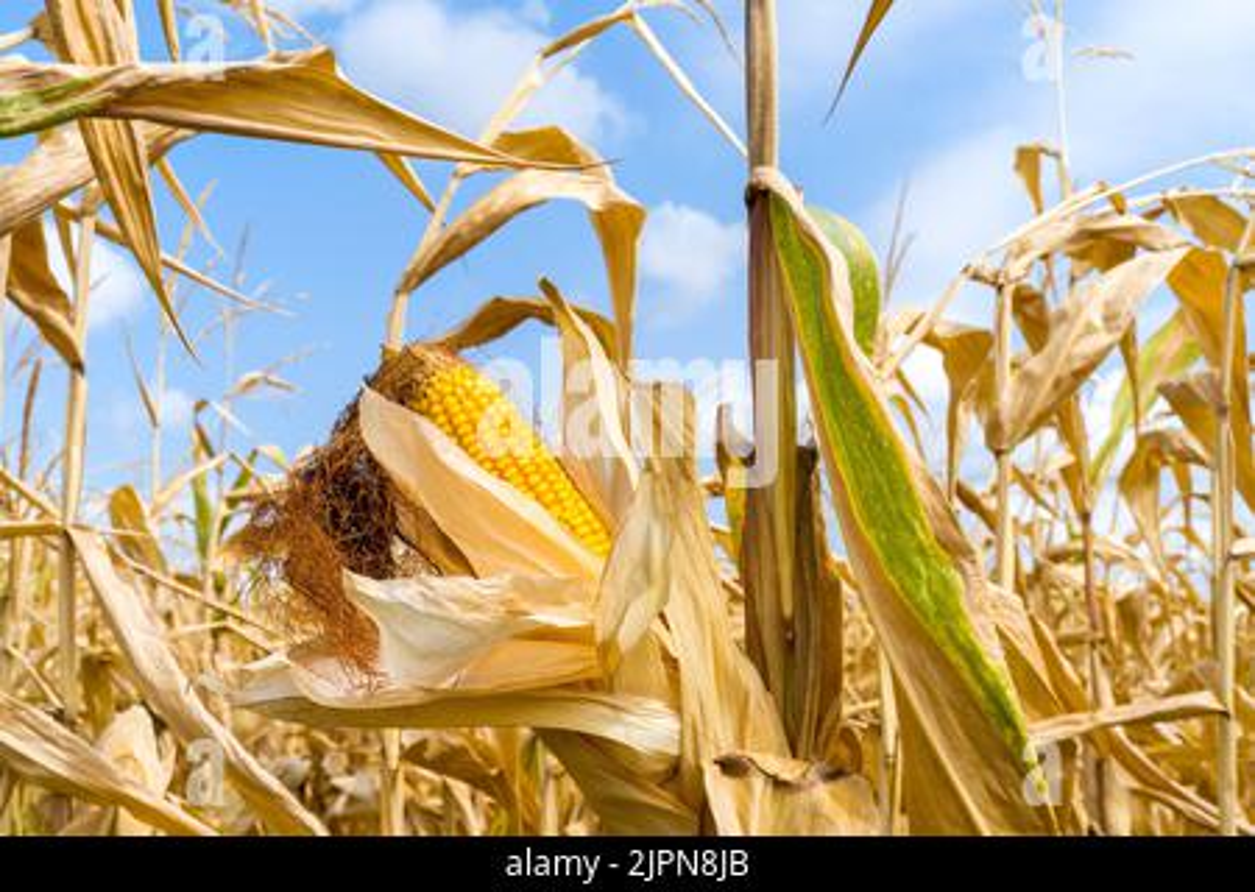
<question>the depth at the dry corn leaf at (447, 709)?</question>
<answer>91.1 centimeters</answer>
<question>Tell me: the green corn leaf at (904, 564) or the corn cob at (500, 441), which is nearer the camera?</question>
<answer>the green corn leaf</answer>
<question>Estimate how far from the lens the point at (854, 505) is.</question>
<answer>83.6 centimeters</answer>
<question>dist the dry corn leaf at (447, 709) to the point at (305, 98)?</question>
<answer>27.7 centimeters</answer>
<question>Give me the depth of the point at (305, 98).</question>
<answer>84.3 centimeters</answer>
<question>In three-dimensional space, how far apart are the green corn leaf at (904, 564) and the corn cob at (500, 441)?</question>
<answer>26.3 centimeters</answer>
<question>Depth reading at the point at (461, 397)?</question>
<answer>102.6 centimeters</answer>
